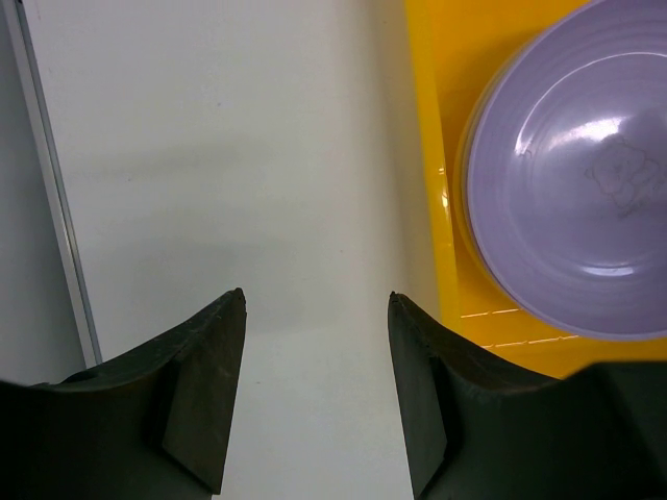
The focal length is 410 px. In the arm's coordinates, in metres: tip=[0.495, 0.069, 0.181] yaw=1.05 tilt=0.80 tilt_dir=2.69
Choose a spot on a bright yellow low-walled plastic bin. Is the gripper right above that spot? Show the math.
Bright yellow low-walled plastic bin: pixel (462, 39)
Where the gripper would land: (343, 258)
Gap right in the image ≈ 0.084 m
Gap up in the image ≈ 0.153 m
Image right, in the arm's axes = (cos(yaw), sin(yaw)) = (cos(1.05), sin(1.05)) = (0.498, 0.867)
Image up, in the arm's axes = (-sin(yaw), cos(yaw)) = (-0.867, 0.498)
Move = gap right × image right + gap up × image up = 0.084 × (0.498, 0.867) + 0.153 × (-0.867, 0.498) = (-0.091, 0.149) m
Target = tip + move = (0.495, 0.069) + (-0.091, 0.149) = (0.404, 0.218) m
Distance to move = √((-0.091)² + 0.149²) = 0.175 m
Lined up (within 0.02 m)? 0.175 ≥ 0.02, so no
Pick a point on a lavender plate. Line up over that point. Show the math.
Lavender plate: pixel (566, 190)
Where the gripper would land: (343, 258)
Gap right in the image ≈ 0.137 m
Gap up in the image ≈ 0.045 m
Image right, in the arm's axes = (cos(yaw), sin(yaw)) = (cos(1.05), sin(1.05)) = (0.498, 0.867)
Image up, in the arm's axes = (-sin(yaw), cos(yaw)) = (-0.867, 0.498)
Move = gap right × image right + gap up × image up = 0.137 × (0.498, 0.867) + 0.045 × (-0.867, 0.498) = (0.029, 0.141) m
Target = tip + move = (0.495, 0.069) + (0.029, 0.141) = (0.524, 0.210) m
Distance to move = √(0.029² + 0.141²) = 0.144 m
Already lined up (within 0.02 m)? 0.144 ≥ 0.02, so no
